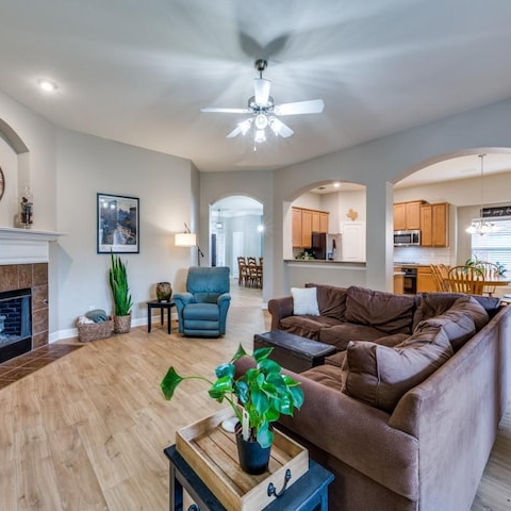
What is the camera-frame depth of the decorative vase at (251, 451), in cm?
94.0
